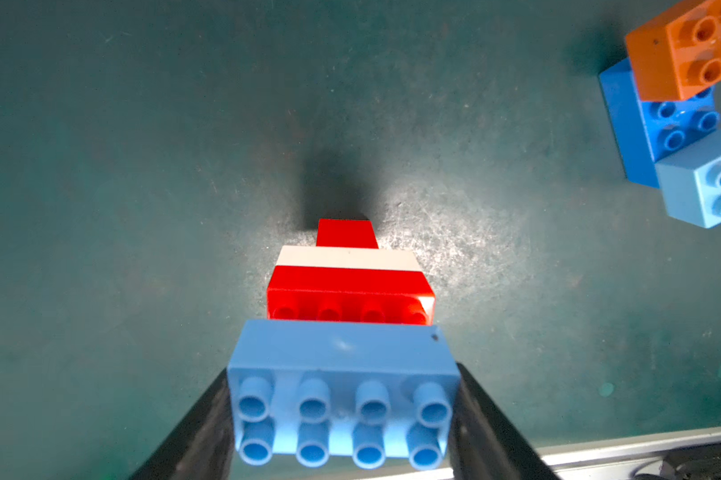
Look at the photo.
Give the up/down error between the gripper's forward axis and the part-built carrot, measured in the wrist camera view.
Up by 1.0 inches
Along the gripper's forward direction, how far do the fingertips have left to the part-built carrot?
0.7 inches
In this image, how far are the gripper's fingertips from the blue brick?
1.0 inches
